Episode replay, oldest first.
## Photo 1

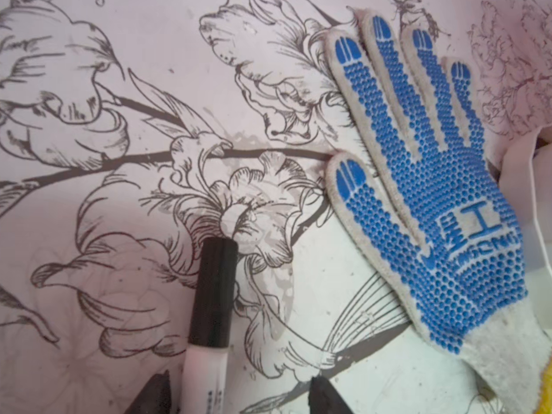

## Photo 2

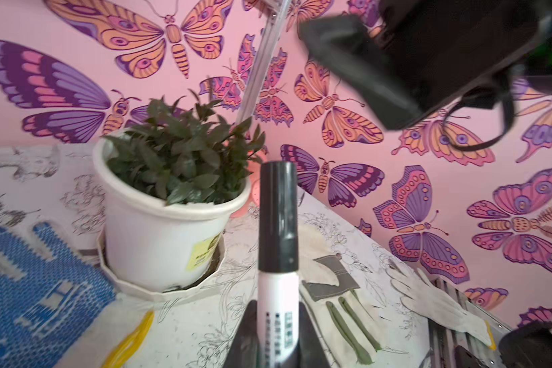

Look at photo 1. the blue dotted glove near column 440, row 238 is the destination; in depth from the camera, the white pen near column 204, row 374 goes farther
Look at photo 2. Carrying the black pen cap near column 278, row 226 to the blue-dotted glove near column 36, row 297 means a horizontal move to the left in the frame.
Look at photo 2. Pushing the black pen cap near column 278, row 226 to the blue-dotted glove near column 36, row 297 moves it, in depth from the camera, farther
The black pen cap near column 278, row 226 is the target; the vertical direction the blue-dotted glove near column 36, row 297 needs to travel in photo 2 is up.
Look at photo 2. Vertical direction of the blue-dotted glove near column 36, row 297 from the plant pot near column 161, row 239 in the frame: down
